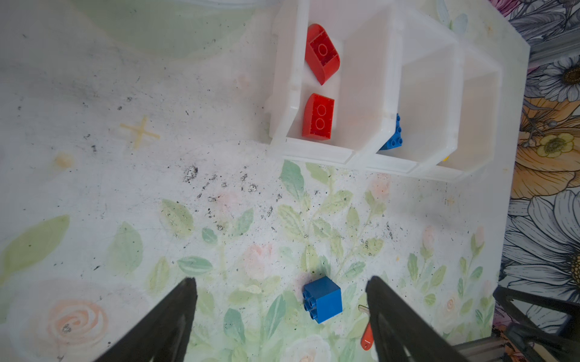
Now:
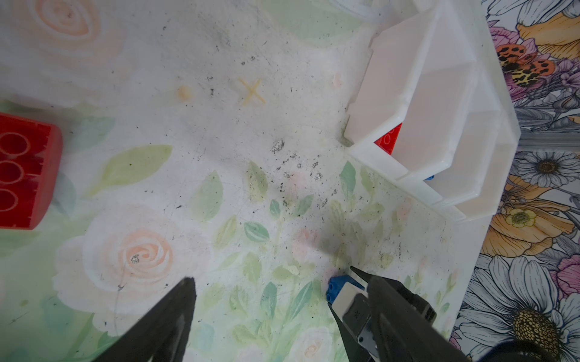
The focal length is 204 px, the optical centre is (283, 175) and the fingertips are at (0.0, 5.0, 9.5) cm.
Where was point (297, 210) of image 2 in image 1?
[237, 229]
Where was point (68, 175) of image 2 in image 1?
out of view
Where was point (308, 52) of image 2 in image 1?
[195, 68]
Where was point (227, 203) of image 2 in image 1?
[150, 248]
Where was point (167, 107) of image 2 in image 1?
[50, 180]
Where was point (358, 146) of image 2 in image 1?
[277, 145]
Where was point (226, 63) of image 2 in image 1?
[100, 115]
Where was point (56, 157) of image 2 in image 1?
out of view
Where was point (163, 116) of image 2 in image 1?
[49, 190]
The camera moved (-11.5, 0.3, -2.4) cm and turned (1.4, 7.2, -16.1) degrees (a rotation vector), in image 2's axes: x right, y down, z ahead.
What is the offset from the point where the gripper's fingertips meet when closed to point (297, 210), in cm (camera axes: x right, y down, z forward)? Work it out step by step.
Match in image 1: (237, 229)
Lens distortion: small
Without the rotation = (237, 229) rotated by (-1.4, -7.2, 16.1) degrees = (194, 217)
Disparity in x = 194 − 297 = -103 px
Pixels from centre = 194 − 283 = -89 px
Depth = (focal length × move right − pixels from centre × move ahead) / disparity = (204 × (-11.5) − (-89) × (-2.4)) / (-103) = (-2346 − 213.6) / (-103) = -2559.6 / (-103) = 24.9 cm
Right of the camera ≈ 1.7 cm
Down from the camera ≈ 4.0 cm
From the fingertips = (right, down, depth) − fingertips = (1.7, 4.0, 24.9) − (0.0, 5.0, 9.5) = (1.7, -1.0, 15.4) cm
Is that point where the fingertips would close? no
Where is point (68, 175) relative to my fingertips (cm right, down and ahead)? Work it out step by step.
Match in image 1: out of view, so can't triangulate
Depth by eye ≈ 14.7 cm
Right of the camera = (x − centre x) × depth / focal length = (68 − 283) × 14.7 / 204 = -15.5 cm
Down from the camera = (y − centre y) × depth / focal length = (175 − 175) × 14.7 / 204 = 0.0 cm
From the fingertips = (right, down, depth) − fingertips = (-15.5, 0.0, 14.7) − (0.0, 5.0, 9.5) = (-15.5, -5.0, 5.2) cm
Is that point where the fingertips would close? no
